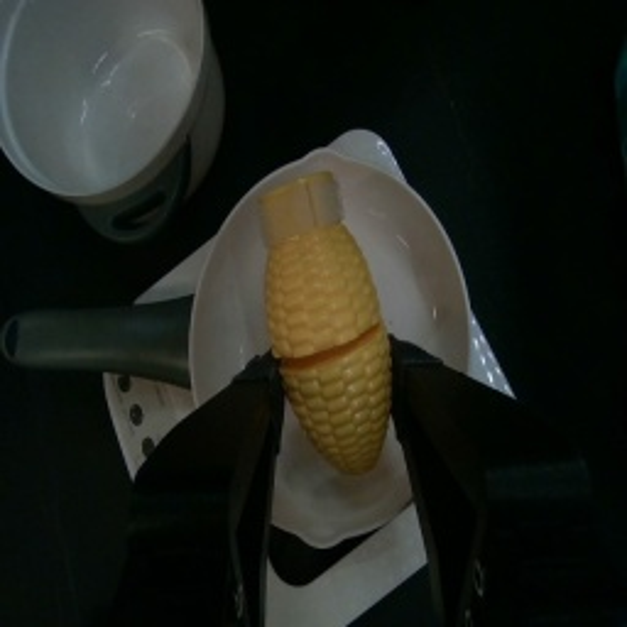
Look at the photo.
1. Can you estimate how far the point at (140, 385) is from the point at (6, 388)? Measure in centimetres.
9.0
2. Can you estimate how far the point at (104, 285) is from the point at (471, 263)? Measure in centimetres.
21.2
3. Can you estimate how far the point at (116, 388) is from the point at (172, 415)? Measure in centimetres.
3.5
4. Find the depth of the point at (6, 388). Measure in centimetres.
22.4
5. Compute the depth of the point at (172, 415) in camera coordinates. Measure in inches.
8.0
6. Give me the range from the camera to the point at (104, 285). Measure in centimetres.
22.7
